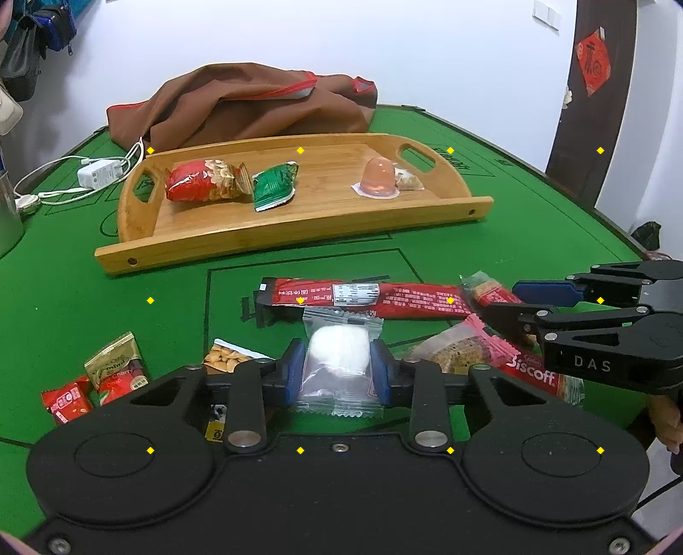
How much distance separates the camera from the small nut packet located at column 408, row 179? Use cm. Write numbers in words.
thirty-four centimetres

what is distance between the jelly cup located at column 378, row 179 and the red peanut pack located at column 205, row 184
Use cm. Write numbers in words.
seventeen centimetres

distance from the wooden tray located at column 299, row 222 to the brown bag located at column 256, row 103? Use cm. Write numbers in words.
twenty-eight centimetres

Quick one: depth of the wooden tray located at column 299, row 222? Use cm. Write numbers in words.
twenty-five centimetres

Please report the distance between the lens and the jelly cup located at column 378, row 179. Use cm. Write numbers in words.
thirty-two centimetres

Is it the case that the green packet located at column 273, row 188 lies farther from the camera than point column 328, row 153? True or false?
false

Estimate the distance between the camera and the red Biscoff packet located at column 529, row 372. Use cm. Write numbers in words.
fifteen centimetres

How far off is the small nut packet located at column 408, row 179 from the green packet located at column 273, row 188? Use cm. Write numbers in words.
fifteen centimetres

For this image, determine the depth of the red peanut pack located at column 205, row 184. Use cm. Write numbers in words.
twenty-seven centimetres

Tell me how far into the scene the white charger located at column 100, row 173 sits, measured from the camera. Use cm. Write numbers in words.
thirty-four centimetres

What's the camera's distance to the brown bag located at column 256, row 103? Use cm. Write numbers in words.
forty-one centimetres

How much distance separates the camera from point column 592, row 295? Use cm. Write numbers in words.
eighteen centimetres

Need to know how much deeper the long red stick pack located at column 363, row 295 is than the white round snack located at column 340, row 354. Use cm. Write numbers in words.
five centimetres

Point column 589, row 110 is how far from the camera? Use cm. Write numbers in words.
one hundred twenty centimetres

